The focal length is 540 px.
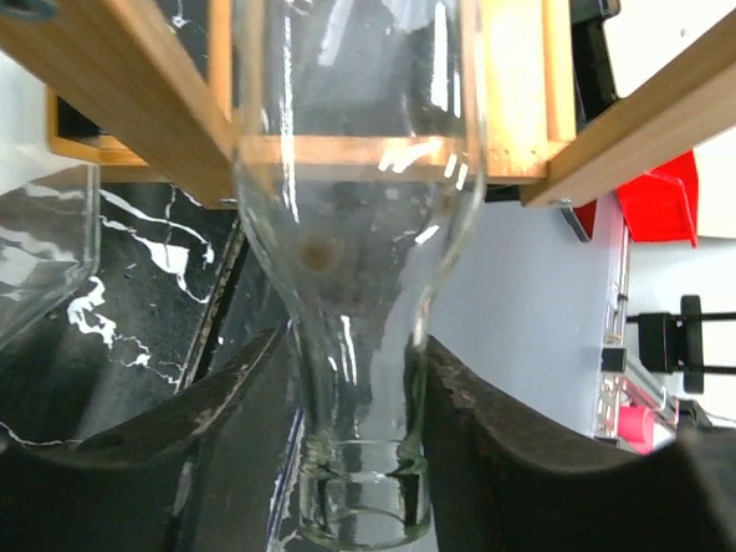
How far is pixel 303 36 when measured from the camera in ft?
0.33

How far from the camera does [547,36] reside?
0.15m

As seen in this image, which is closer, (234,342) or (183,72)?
(183,72)

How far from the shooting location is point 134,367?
222 millimetres

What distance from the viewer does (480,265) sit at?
1.462 feet

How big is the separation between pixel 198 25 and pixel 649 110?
0.22m

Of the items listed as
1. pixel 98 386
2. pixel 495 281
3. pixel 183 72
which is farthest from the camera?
pixel 495 281

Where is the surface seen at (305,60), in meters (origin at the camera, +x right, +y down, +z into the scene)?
(-0.012, -0.040, 0.100)

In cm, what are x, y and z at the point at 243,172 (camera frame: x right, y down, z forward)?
(-2.5, -2.1, 10.8)

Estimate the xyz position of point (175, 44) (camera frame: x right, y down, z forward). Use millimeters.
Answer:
(-30, -36, 82)

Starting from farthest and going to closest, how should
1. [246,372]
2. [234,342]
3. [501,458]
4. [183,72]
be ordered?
[234,342] > [246,372] > [183,72] > [501,458]

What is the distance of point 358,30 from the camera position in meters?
0.10

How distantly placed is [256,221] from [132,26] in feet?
0.15

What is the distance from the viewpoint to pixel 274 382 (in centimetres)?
10.5

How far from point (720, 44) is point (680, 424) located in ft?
2.89

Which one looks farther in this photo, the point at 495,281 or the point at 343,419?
the point at 495,281

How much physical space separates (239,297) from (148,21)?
7.93 inches

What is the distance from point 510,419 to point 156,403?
7.25 inches

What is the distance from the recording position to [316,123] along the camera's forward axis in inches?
3.98

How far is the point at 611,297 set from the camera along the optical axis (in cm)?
70.0

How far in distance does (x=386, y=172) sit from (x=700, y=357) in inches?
77.96

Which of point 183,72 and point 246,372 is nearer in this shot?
point 183,72

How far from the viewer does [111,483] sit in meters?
0.04
